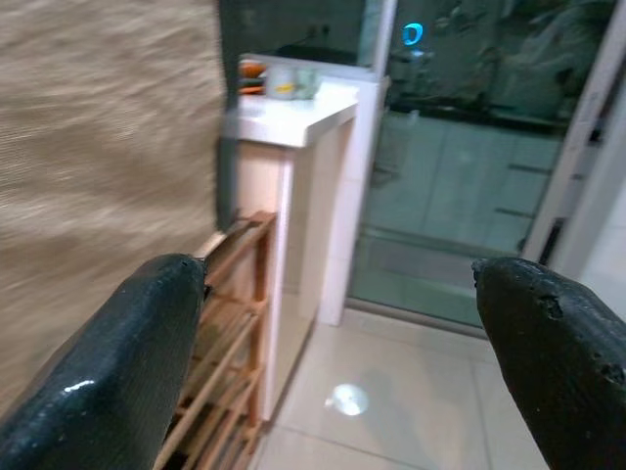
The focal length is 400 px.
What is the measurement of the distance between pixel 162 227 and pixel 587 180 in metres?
1.142

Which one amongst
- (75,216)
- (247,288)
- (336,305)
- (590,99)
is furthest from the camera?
(336,305)

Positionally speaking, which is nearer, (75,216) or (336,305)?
(75,216)

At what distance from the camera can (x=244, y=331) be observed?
746 mm

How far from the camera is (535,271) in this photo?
8.3 cm

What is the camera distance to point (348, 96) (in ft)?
3.391

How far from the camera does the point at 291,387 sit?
111.3 centimetres

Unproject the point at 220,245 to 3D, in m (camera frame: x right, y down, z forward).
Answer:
(-0.139, 0.021, 0.590)

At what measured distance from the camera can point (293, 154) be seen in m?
0.681

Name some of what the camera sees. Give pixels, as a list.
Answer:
- white counter (293, 117)

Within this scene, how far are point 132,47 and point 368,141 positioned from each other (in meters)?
0.842

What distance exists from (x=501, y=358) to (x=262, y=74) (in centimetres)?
95.3

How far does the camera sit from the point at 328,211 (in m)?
1.063

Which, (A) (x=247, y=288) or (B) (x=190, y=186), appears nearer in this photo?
(B) (x=190, y=186)

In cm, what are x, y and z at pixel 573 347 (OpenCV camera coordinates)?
(4.4, 1.9, 6.6)

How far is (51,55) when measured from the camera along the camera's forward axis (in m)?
0.232

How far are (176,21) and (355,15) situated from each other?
0.820 metres

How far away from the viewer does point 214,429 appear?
2.501ft
